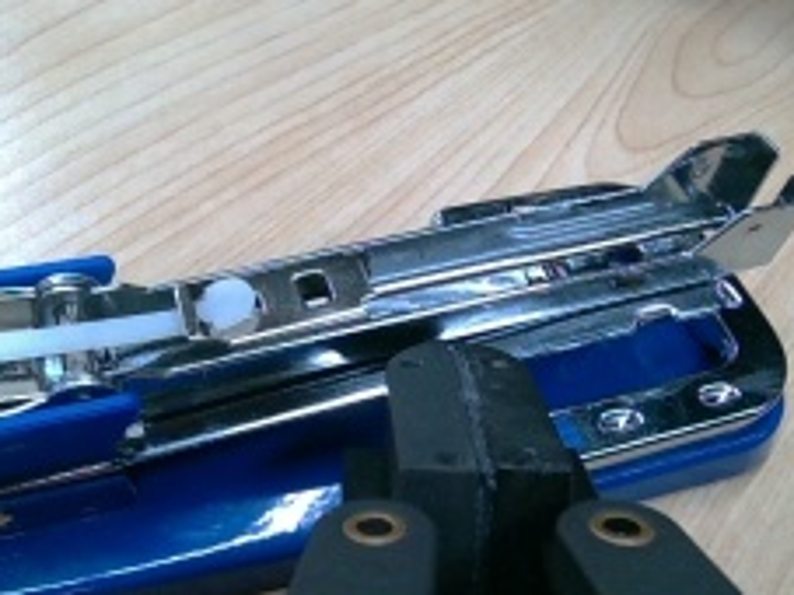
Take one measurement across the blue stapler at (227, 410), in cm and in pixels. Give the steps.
True span ≈ 4.4 cm
Opposite edges: (204, 276), (258, 590)
Span in pixels = √((258 − 204)² + (590 − 276)²) = 319 px
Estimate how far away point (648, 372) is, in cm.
12.4
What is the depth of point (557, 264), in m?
0.112
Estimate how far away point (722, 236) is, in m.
0.110
